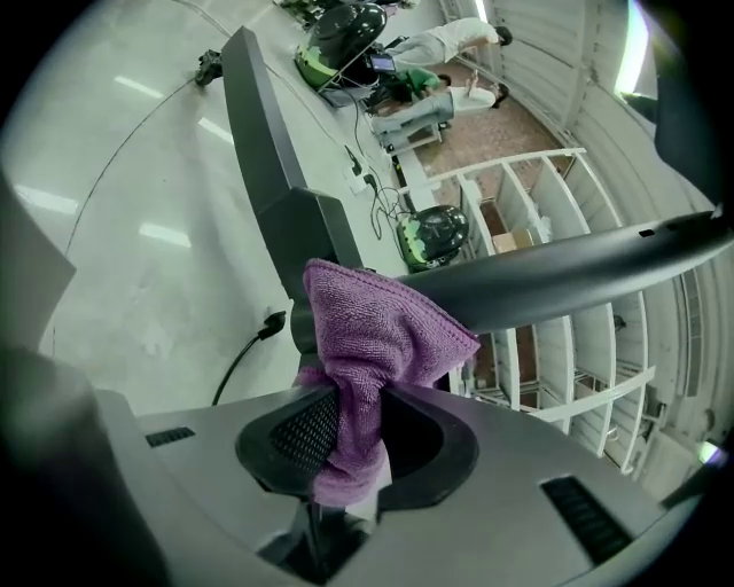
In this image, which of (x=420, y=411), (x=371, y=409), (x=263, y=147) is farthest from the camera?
(x=263, y=147)

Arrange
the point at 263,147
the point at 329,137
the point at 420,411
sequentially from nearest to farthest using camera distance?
1. the point at 420,411
2. the point at 263,147
3. the point at 329,137

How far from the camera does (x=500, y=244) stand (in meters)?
1.011

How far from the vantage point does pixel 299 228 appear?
11.9 centimetres

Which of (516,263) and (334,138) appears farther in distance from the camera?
(334,138)

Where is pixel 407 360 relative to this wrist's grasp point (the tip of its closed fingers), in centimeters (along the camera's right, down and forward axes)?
(3.3, -1.3, -0.9)

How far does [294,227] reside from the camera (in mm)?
121

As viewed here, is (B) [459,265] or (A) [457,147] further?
(A) [457,147]

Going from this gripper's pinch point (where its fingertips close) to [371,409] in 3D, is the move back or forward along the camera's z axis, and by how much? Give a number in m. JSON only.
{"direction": "back", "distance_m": 0.019}

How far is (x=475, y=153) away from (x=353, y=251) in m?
2.884

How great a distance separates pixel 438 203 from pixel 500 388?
2.156 metres

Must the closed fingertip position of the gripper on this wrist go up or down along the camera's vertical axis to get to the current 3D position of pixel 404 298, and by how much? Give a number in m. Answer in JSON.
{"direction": "up", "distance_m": 0.050}

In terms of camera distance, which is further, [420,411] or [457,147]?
[457,147]

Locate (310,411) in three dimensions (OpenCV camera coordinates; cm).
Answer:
(-2.4, 5.4, 6.9)

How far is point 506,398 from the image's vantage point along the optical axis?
1076 millimetres

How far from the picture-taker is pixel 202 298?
0.450 feet

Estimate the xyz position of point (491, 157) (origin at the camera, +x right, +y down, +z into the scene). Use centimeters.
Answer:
(168.8, -178.7, 162.1)

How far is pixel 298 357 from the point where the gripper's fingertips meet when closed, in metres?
0.153

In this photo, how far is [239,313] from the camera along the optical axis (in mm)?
170

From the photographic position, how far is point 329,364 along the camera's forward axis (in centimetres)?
9.5

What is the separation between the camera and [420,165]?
6.807 ft

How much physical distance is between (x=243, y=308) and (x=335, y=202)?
15.5 cm

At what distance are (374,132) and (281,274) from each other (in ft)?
7.047

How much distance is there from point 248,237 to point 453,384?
1396mm

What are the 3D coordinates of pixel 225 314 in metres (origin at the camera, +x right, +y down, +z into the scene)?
(-0.148, 0.023, 0.156)

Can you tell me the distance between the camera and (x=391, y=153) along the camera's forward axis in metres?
2.187

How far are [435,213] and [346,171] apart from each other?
0.609 metres
